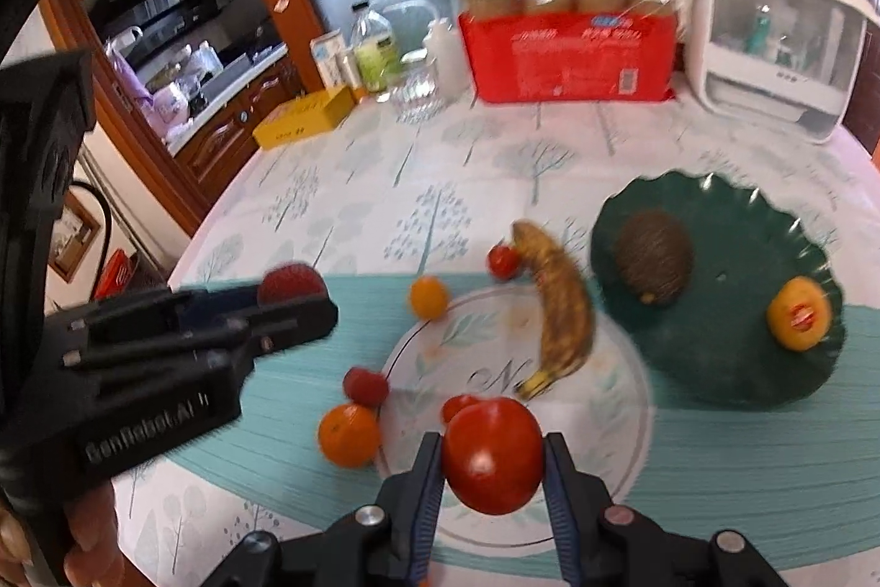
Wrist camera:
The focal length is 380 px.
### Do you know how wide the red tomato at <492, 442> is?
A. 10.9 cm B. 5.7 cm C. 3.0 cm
C

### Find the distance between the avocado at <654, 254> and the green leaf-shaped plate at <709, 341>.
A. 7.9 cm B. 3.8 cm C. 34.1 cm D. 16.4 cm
A

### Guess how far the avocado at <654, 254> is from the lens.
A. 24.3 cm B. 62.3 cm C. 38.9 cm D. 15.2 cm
A

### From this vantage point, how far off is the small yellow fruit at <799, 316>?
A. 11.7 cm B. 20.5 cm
B

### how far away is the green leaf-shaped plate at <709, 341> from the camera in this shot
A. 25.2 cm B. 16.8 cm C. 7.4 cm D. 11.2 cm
A

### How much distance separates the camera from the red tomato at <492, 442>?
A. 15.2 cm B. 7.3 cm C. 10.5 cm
C

